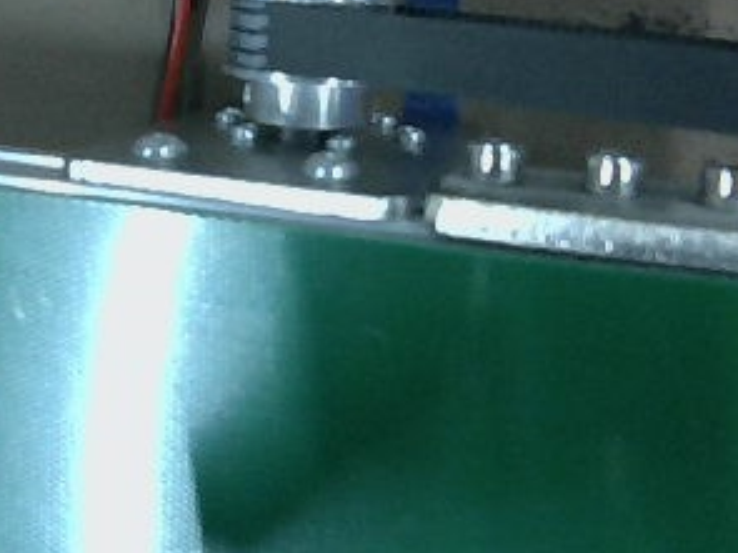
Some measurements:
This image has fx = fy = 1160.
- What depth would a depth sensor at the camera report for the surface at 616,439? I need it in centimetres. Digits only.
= 15.0
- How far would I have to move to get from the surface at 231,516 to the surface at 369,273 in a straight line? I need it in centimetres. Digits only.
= 4.2
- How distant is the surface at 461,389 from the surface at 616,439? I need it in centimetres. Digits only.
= 2.0
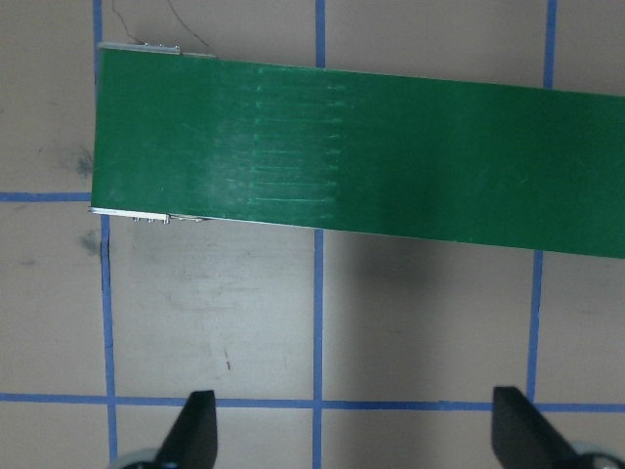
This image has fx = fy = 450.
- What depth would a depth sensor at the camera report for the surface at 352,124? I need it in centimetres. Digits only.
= 42.5
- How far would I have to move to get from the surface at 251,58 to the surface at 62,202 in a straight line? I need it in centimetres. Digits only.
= 26.8
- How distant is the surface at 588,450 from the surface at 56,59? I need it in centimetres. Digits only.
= 74.9
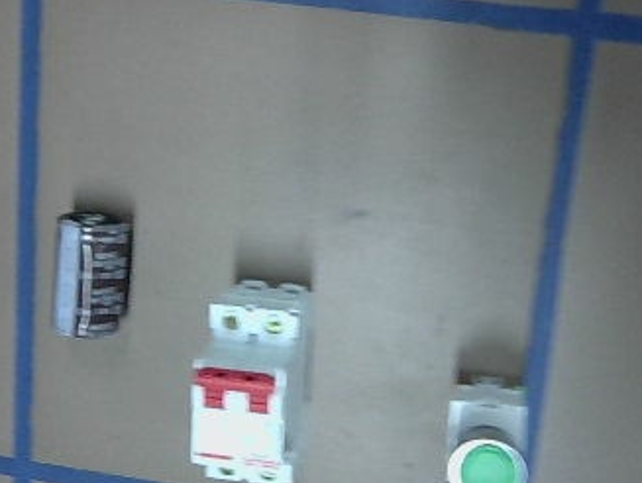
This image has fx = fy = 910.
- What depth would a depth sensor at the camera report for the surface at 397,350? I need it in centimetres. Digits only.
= 42.2
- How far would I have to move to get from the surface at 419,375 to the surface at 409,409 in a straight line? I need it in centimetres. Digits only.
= 1.7
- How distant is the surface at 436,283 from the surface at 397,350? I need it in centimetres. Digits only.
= 3.7
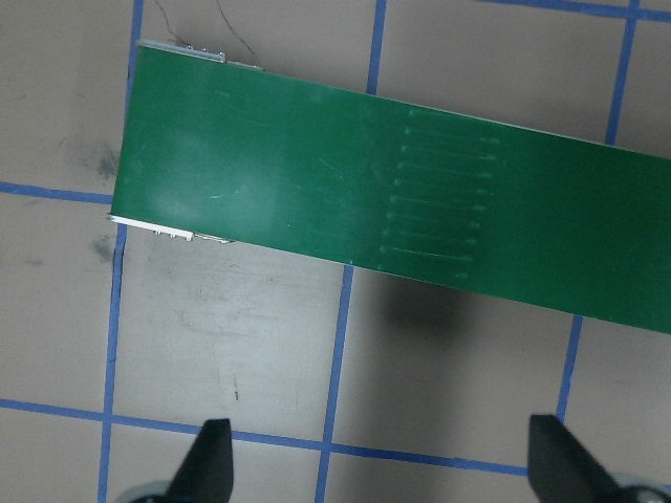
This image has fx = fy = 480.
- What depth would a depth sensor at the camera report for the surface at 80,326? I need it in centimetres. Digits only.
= 52.2
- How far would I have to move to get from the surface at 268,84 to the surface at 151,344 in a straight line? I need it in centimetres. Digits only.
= 30.0
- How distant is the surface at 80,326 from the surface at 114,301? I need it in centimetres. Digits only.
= 4.8
